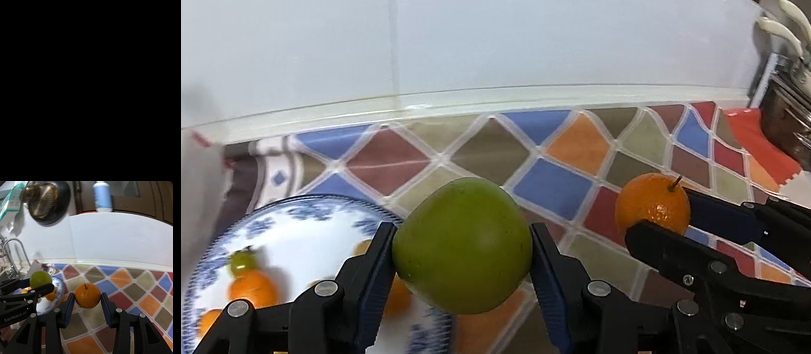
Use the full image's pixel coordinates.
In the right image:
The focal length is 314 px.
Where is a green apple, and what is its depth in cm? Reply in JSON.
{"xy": [463, 244], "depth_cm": 9.5}
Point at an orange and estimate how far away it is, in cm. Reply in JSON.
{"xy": [653, 204], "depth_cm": 13.0}
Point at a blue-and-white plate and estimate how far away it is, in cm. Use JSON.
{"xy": [304, 245], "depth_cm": 23.0}
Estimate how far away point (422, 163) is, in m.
0.322
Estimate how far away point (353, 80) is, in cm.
29.2
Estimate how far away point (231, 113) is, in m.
0.273
